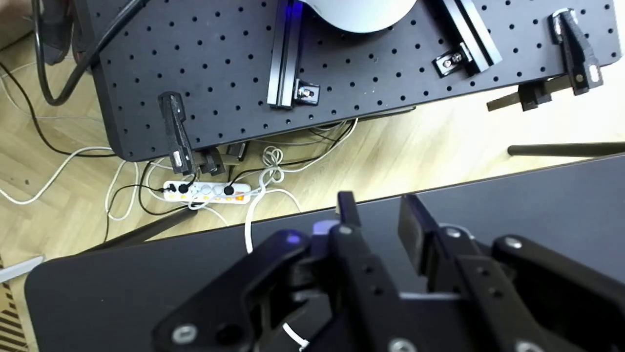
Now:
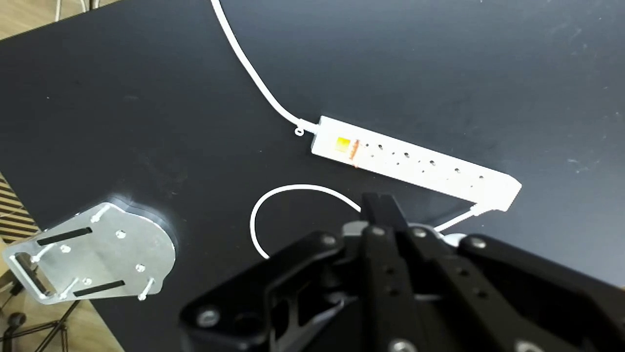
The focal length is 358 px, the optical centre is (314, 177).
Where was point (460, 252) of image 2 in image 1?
on the gripper
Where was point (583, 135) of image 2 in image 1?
out of view
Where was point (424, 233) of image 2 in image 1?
on the gripper
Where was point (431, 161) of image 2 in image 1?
out of view
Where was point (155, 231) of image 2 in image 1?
out of view
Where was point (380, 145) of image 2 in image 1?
out of view
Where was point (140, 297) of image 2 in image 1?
out of view
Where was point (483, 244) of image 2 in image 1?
on the gripper
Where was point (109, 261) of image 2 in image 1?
out of view
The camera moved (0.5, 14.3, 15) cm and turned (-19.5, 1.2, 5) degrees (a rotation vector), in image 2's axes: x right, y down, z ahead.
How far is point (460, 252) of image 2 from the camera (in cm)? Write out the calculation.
Same point in image 1: it moves with the camera, so can't triangulate
Depth by eye ≈ 12.3 cm
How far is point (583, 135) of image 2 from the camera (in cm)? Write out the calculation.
Same point in image 1: out of view, so can't triangulate
Depth by eye ≈ 55.5 cm
